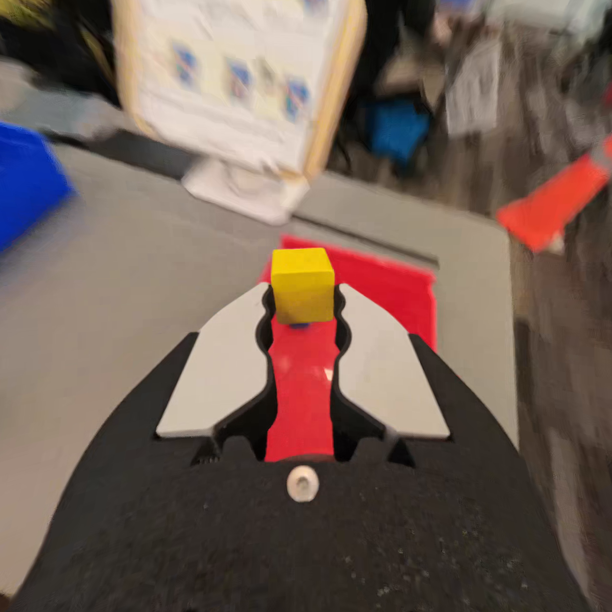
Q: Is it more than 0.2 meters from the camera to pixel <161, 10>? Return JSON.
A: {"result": true}
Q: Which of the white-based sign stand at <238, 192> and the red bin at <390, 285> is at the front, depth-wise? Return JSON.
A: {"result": "red bin"}
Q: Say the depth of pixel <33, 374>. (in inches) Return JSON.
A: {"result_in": 13.1}
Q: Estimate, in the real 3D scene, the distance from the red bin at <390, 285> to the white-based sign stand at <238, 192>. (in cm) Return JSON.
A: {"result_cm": 37.0}
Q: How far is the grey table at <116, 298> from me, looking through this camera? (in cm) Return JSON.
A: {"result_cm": 39.6}
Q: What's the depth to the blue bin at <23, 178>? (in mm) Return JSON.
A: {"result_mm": 414}
